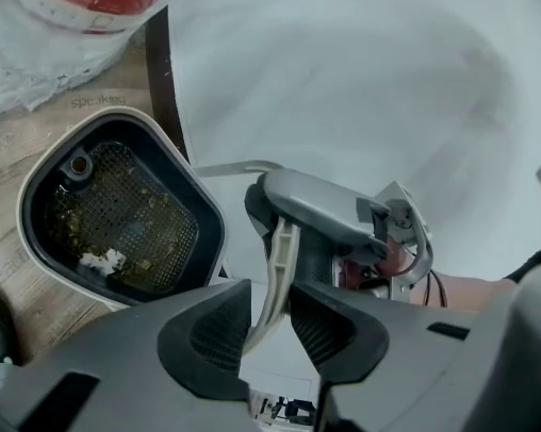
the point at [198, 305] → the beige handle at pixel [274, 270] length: 0.046 m
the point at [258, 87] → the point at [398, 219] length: 0.295 m
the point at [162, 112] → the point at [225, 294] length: 0.404 m
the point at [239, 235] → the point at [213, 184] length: 0.146 m
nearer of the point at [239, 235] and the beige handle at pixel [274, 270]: the beige handle at pixel [274, 270]
